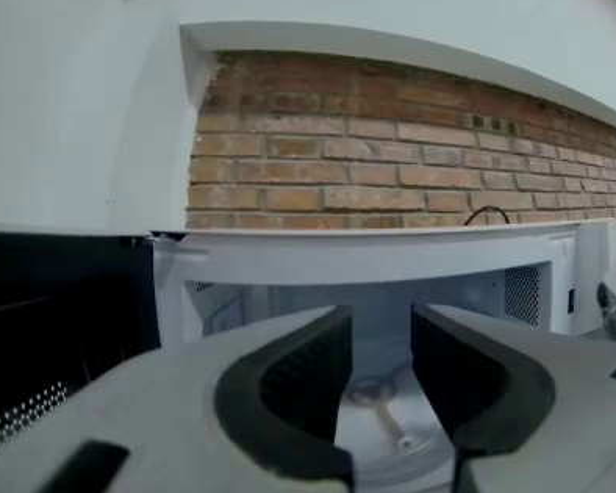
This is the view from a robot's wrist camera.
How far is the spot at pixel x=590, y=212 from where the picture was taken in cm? 44.3
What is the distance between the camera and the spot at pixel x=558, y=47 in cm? 26.6
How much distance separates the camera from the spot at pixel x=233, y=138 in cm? 51.1
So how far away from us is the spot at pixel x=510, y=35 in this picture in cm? 28.6
